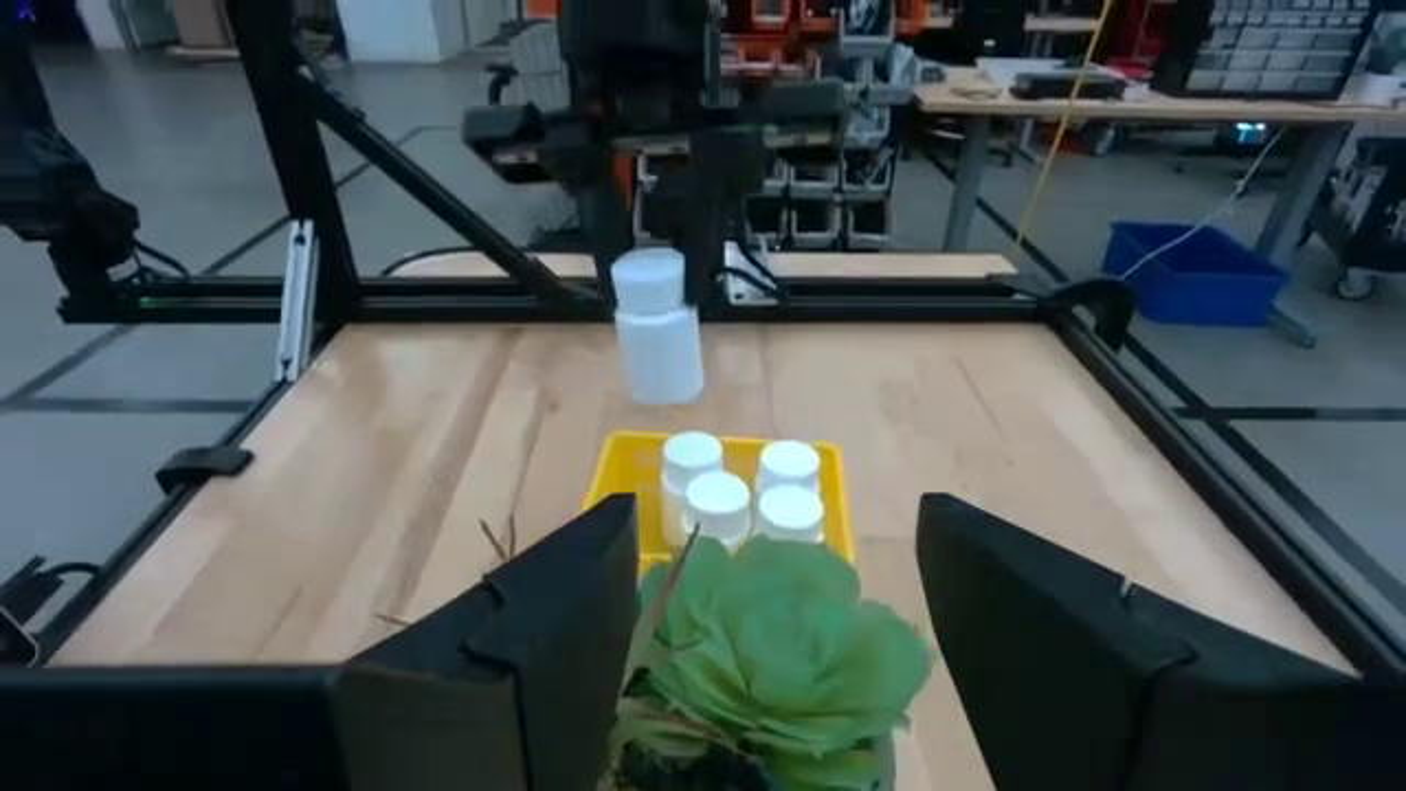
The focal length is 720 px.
Query: what move in the camera's directions, left/right, up/down and forward/back, gets the bottle at column 655, row 321 to where the bright yellow shallow plastic basket at column 631, row 458 is? (Unit: inches) No need to be exact.
Result: left 1 inch, down 3 inches and forward 6 inches
Query: Is the bottle too wide to fit in the gripper, which opens to 0.9 inches?
Result: yes
